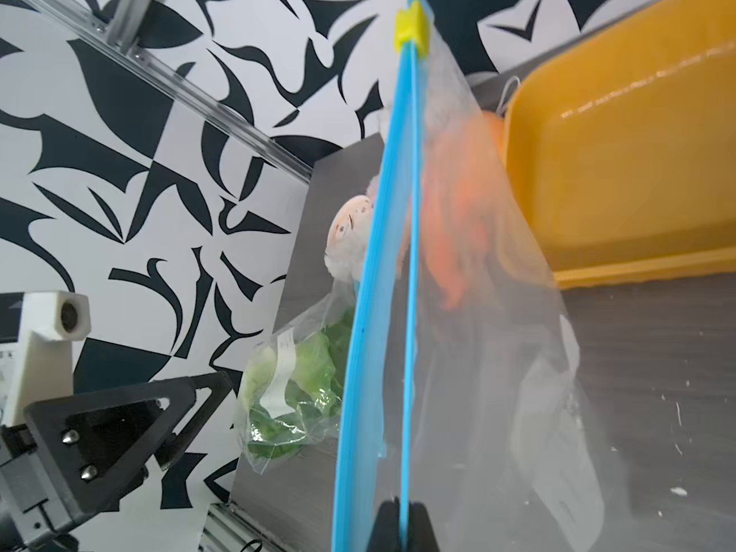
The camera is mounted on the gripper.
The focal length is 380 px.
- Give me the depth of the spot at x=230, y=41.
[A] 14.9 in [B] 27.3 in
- [B] 27.3 in
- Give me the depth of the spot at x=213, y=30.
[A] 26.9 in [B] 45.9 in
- [A] 26.9 in
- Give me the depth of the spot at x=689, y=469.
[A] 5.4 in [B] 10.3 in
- [B] 10.3 in
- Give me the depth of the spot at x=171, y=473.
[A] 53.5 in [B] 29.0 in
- [B] 29.0 in
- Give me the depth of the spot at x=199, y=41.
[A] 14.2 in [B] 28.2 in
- [B] 28.2 in
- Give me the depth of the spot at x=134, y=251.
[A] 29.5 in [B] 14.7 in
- [A] 29.5 in
